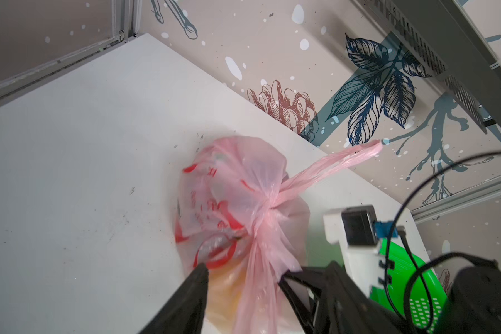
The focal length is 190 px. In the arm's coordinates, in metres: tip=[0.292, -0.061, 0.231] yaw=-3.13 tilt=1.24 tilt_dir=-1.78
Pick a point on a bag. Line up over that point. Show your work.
Bag: at (244, 212)
Where the gripper would land: (168, 311)
Offset right in the picture ≈ 0.042 m
Offset up in the picture ≈ 0.091 m
Picture right, in the arm's axes = (cos(yaw), sin(yaw)) = (cos(-3.13), sin(-3.13)) = (-1.000, -0.012)
Picture up, in the arm's axes = (-sin(yaw), cos(yaw)) = (0.012, -1.000)
Move = offset right · picture right + offset up · picture up = 0.042 · (-1.000, -0.012) + 0.091 · (0.012, -1.000) = (-0.041, -0.092) m
Goal = tip + move = (0.292, -0.061) + (-0.041, -0.092) = (0.251, -0.153) m
Distance to move = √((-0.041)² + (-0.092)²) = 0.101 m
Already lined up (within 0.02 m)? 0.101 ≥ 0.02, so no
